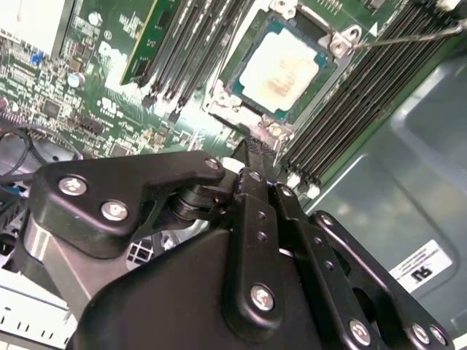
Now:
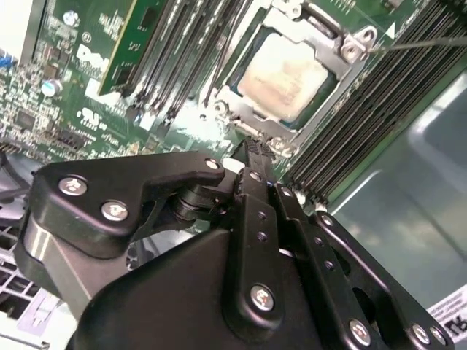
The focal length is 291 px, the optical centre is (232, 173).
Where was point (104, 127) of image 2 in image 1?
[121, 115]
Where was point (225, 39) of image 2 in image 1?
[229, 37]
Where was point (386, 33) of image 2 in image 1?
[369, 31]
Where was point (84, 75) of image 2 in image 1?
[104, 68]
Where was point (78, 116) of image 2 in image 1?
[98, 105]
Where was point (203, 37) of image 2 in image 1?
[210, 35]
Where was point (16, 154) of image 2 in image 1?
[41, 139]
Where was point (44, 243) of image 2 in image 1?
on the gripper
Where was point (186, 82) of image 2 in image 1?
[194, 75]
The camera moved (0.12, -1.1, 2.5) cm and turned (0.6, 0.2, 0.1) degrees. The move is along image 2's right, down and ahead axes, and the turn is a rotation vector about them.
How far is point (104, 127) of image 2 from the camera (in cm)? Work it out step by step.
In image 1: (121, 115)
Lens distortion: small
Corrected for the turn = (121, 115) rotated by (-0.6, -0.2, -0.1) degrees = (120, 118)
Shift in x = 120 - 104 = 16 px
Pixels from centre = 120 - 232 = -112 px
Depth = (focal length * move right - pixels from centre * move ahead) / shift = (291 * 0.12 - (-112) * 2.5) / 16 = (34.92 - (-280)) / 16 = 314.92 / 16 = 19.7 cm
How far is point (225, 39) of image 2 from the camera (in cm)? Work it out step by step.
In image 1: (229, 37)
Lens distortion: small
Corrected for the turn = (229, 37) rotated by (-0.6, -0.2, -0.1) degrees = (228, 41)
Shift in x = 228 - 225 = 3 px, too small to triangulate
Depth ~ 16.6 cm
